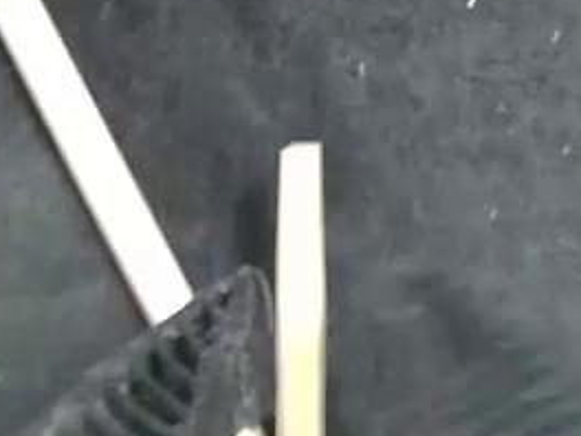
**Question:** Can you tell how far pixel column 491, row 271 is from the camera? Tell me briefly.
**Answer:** Roughly 0.144 meters from the viewpoint.

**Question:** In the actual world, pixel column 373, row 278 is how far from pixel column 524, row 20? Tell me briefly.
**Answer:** Close to 0.044 meters.

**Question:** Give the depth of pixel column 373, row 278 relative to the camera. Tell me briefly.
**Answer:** Roughly 0.142 meters from the viewpoint.

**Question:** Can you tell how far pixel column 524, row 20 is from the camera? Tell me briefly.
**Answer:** 0.141 meters, roughly.

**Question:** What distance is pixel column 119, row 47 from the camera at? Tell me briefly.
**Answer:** I'd estimate 0.135 meters.

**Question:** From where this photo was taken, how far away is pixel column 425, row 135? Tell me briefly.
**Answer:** 0.141 meters, roughly.

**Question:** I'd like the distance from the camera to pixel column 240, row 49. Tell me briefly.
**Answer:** I'd say 0.137 meters.

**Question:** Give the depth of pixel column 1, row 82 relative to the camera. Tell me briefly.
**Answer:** It's about 0.134 meters away.

